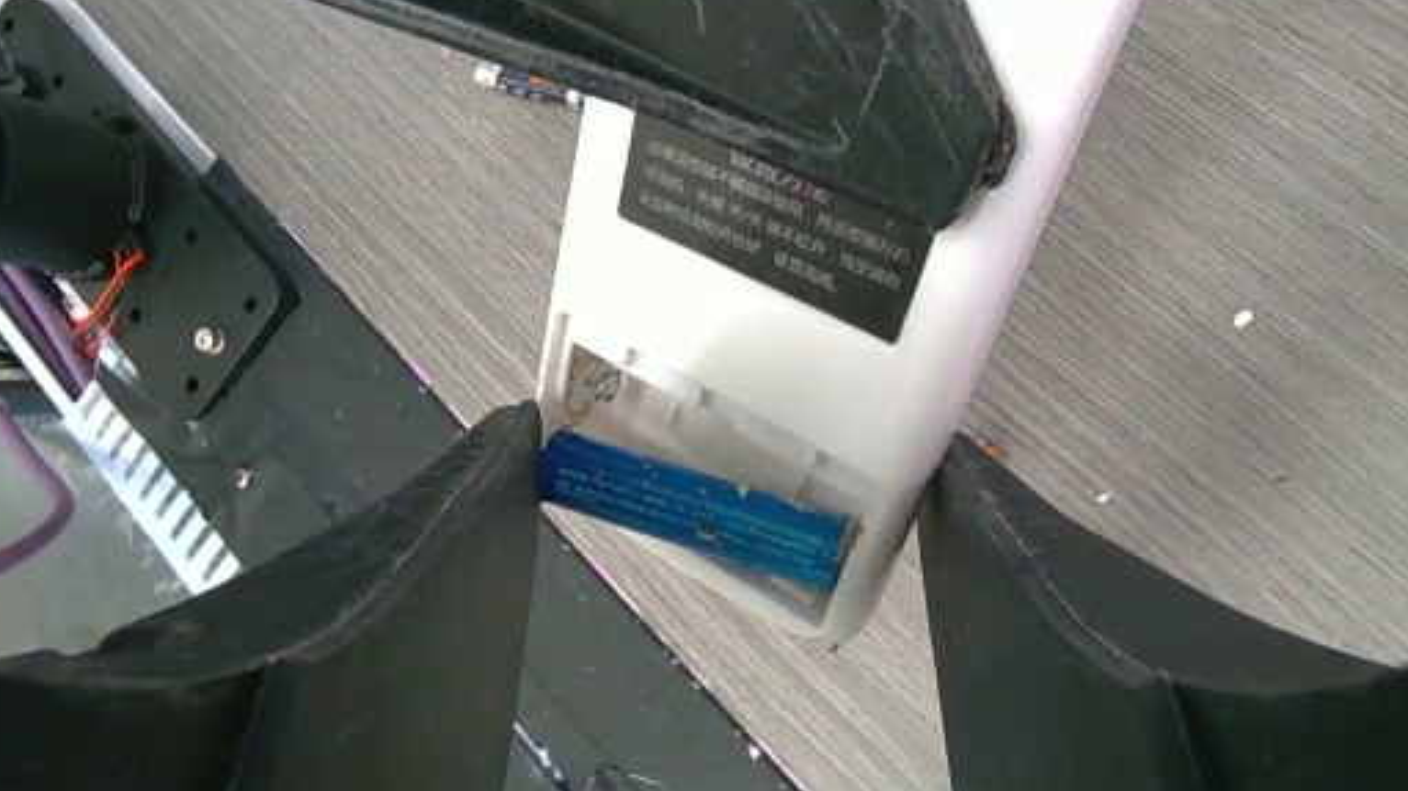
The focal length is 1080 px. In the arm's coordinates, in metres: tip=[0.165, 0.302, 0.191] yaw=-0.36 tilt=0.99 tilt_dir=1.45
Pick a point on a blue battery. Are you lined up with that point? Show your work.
Blue battery: at (648, 494)
Where the gripper would land if it went straight down: (733, 443)
Offset right in the picture ~ -0.006 m
Offset up in the picture ~ -0.007 m
Picture right, in the arm's axes = (cos(yaw), sin(yaw)) = (cos(-0.36), sin(-0.36)) = (0.936, -0.352)
Picture up, in the arm's axes = (-sin(yaw), cos(yaw)) = (0.352, 0.936)
Move = offset right * picture right + offset up * picture up = -0.006 * (0.936, -0.352) + (-0.007) * (0.352, 0.936) = (-0.008, -0.004) m
Goal = tip + move = (0.165, 0.302) + (-0.008, -0.004) = (0.157, 0.298) m
Length of the move = sqrt((-0.008)**2 + (-0.004)**2) = 0.009 m
Lined up (within 0.02 m)? 0.009 < 0.02, so yes
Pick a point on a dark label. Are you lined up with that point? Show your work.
Dark label: at (759, 219)
Where the gripper would land if it went straight down: (733, 443)
Offset right in the picture ~ 0.014 m
Offset up in the picture ~ 0.026 m
Picture right, in the arm's axes = (cos(yaw), sin(yaw)) = (cos(-0.36), sin(-0.36)) = (0.936, -0.352)
Picture up, in the arm's axes = (-sin(yaw), cos(yaw)) = (0.352, 0.936)
Move = offset right * picture right + offset up * picture up = 0.014 * (0.936, -0.352) + 0.026 * (0.352, 0.936) = (0.022, 0.019) m
Goal = tip + move = (0.165, 0.302) + (0.022, 0.019) = (0.187, 0.321) m
Length of the move = sqrt(0.022**2 + 0.019**2) = 0.029 m
Lined up (within 0.02 m)? 0.029 >= 0.02, so no
